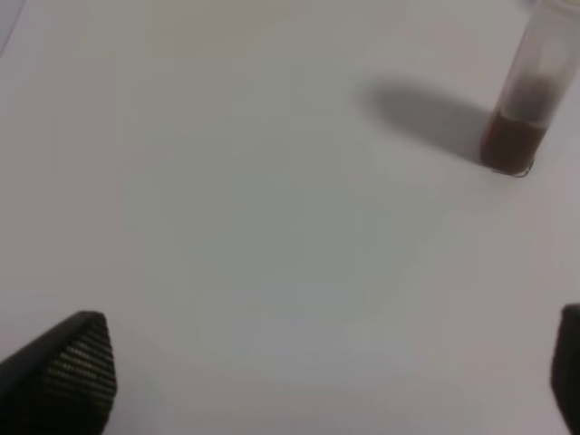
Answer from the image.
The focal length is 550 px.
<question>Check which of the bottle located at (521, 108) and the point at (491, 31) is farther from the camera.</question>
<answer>The point at (491, 31) lies farther out.</answer>
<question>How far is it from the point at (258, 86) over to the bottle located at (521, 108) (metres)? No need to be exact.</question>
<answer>My estimate is 0.21 metres.</answer>
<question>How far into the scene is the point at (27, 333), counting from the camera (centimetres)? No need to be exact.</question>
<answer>33 centimetres from the camera.</answer>
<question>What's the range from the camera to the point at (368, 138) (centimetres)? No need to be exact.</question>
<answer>It's about 44 centimetres away.</answer>
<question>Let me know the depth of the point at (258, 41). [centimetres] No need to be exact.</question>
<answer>It's roughly 51 centimetres from the lens.</answer>
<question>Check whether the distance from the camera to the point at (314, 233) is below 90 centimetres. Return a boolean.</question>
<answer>true</answer>
